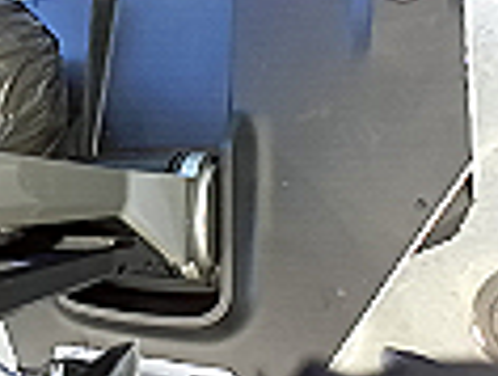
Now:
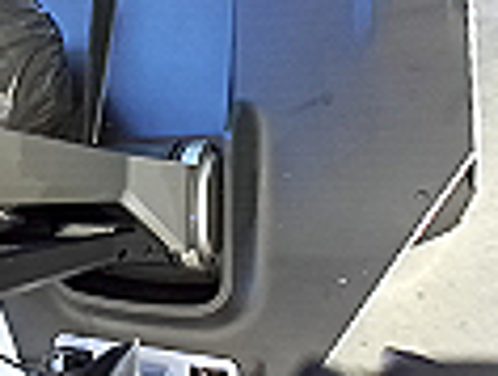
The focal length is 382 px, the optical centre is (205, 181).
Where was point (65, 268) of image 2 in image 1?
[65, 285]
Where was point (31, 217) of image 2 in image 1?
[30, 231]
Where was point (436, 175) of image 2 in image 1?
[436, 183]
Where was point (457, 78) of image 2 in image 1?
[454, 87]
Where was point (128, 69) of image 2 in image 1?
[127, 80]
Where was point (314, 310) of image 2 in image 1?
[314, 320]
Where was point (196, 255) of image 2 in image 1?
[195, 268]
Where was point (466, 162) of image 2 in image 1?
[466, 170]
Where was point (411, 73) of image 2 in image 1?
[408, 83]
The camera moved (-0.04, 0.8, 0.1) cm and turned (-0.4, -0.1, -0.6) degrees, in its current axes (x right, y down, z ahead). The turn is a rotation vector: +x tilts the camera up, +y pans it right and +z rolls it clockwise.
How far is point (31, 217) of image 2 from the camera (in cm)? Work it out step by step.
Match in image 1: (30, 231)
Lens distortion: small
Without the rotation = (30, 231) rotated by (0.4, 0.1, 0.6) degrees = (30, 226)
Shift in y = 226 − 217 = 9 px, too small to triangulate
Estimated depth ≈ 29.8 cm
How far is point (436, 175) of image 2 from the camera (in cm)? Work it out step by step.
Match in image 1: (436, 183)
Lens distortion: small
Without the rotation = (436, 183) rotated by (0.4, 0.1, 0.6) degrees = (437, 183)
Shift in y = 183 − 175 = 8 px, too small to triangulate
Estimated depth ≈ 34.1 cm
